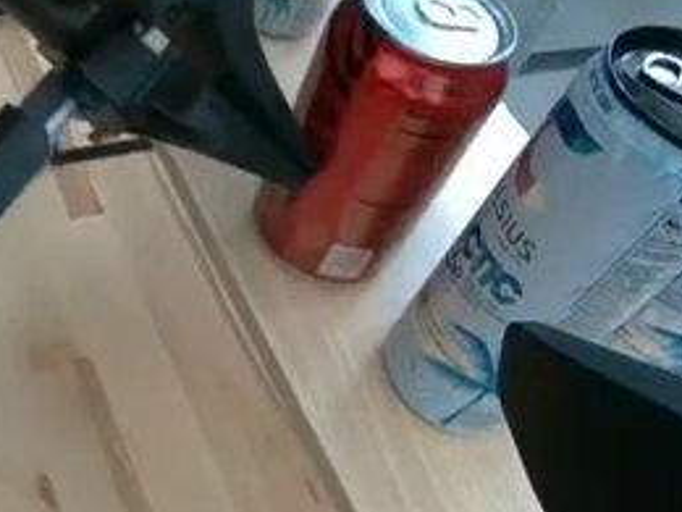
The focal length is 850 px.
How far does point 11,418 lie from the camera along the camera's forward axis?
1.417 feet

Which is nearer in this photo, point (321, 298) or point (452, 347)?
point (452, 347)

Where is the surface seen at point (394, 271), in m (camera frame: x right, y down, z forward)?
(0.021, 0.007, 0.389)

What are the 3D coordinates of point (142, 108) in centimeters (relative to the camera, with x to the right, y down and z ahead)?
(-6.3, -4.7, 26.8)

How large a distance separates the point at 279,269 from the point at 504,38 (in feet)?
0.426

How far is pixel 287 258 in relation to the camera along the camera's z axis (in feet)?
1.202

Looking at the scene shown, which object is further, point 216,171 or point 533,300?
point 216,171

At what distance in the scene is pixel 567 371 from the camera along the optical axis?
10.2 centimetres

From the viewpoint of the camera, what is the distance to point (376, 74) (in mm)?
287

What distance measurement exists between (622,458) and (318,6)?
395 millimetres

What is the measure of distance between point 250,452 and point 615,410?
15.62 inches

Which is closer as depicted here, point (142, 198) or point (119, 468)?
point (119, 468)

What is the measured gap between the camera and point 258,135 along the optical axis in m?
0.299

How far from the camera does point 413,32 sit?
286 mm

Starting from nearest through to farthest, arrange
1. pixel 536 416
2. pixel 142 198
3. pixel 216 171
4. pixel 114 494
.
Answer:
pixel 536 416 → pixel 216 171 → pixel 114 494 → pixel 142 198

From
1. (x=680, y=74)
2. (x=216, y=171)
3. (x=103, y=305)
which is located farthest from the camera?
(x=103, y=305)

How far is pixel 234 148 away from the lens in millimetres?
295

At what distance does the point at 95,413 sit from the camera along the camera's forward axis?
45.2cm

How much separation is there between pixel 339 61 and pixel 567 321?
0.110 metres

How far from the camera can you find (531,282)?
278 millimetres

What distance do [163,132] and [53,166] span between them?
287mm

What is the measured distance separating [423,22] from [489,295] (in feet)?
0.302

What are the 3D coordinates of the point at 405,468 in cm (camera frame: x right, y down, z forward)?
(2.2, 7.8, 33.2)
